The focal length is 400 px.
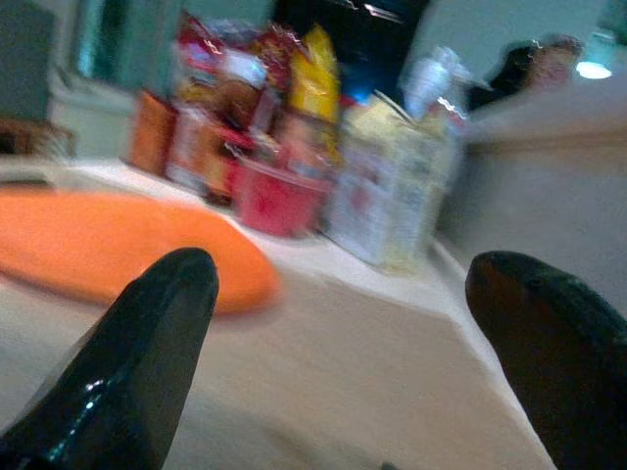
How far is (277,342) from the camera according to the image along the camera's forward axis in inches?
10.07

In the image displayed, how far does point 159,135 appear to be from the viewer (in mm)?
630

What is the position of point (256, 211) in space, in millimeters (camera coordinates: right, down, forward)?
(-74, -24, 504)

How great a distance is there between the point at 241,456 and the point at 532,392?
0.16m

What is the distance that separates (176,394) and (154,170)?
2.063 feet

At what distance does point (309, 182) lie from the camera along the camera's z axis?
488 millimetres

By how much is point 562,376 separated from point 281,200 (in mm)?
438

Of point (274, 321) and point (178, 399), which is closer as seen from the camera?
point (178, 399)

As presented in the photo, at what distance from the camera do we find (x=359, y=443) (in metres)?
0.19

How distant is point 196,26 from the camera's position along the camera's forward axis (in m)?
0.61

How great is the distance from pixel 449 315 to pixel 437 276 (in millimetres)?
148

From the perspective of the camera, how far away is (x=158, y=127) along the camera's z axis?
0.63m

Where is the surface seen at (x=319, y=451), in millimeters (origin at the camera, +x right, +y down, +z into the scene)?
(3, 106, 186)

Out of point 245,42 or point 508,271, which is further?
point 245,42

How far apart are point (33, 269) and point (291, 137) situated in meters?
0.32

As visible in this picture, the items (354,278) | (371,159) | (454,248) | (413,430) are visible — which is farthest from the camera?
(454,248)

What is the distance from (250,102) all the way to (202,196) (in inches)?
6.35

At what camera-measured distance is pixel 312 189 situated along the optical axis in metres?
0.49

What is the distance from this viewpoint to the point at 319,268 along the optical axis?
1.460 ft

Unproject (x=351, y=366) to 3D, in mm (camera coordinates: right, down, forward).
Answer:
(24, 89, 256)

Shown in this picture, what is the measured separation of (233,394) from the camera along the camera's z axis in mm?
196

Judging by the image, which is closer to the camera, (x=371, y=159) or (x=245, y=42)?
(x=371, y=159)

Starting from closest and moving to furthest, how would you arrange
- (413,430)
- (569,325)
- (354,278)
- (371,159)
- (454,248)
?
(569,325)
(413,430)
(354,278)
(371,159)
(454,248)
